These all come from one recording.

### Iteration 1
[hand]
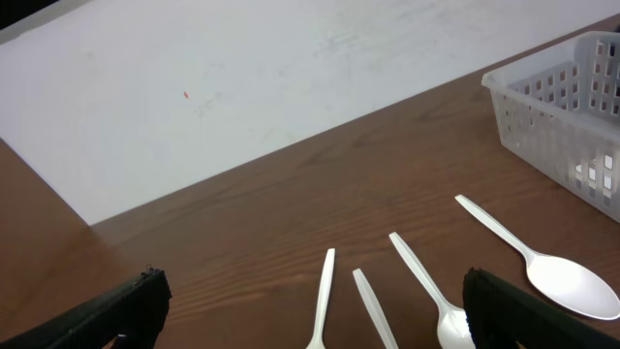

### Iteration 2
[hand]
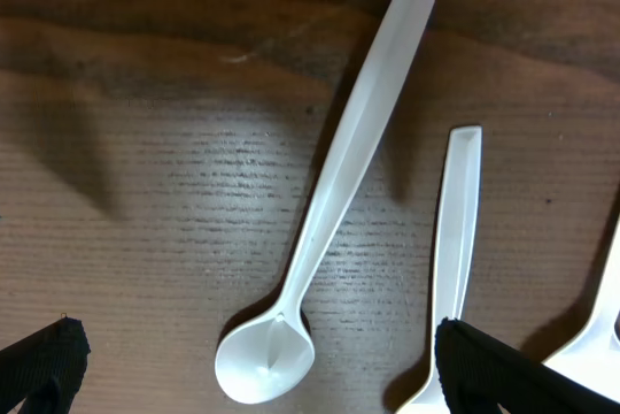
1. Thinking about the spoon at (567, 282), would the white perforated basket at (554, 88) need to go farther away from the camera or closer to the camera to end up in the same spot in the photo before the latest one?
Closer.
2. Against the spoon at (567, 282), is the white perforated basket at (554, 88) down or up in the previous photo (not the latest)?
Up.
